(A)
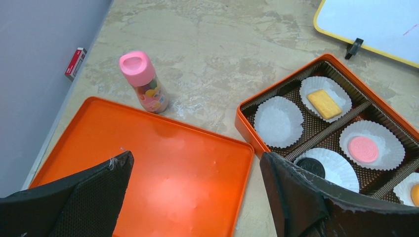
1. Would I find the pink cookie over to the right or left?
right
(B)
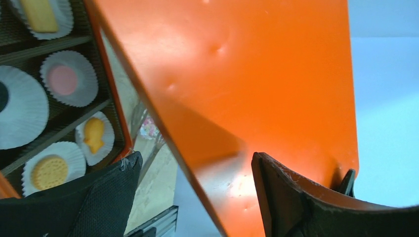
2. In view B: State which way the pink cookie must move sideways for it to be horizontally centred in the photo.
right
